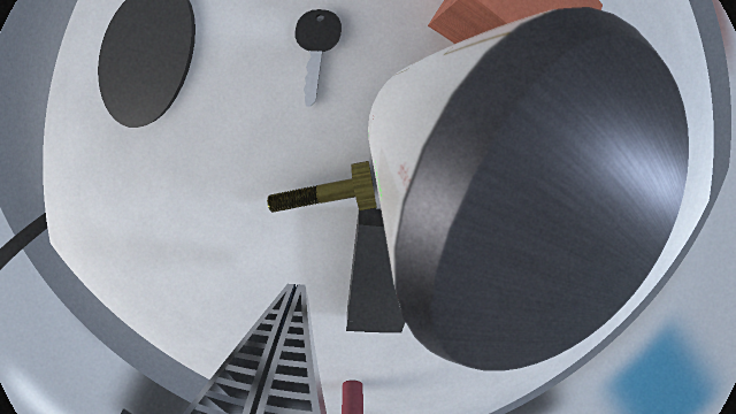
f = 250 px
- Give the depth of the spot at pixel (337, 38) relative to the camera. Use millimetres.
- Looks like 102 millimetres.
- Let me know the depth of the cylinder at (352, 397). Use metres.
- Close to 0.219 metres.
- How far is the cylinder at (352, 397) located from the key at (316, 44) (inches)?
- Around 12.0 inches.
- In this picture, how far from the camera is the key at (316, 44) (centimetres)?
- The key at (316, 44) sits about 10.3 centimetres away.
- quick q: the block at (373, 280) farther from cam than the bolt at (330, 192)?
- Yes.
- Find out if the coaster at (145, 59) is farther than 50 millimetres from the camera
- Yes.
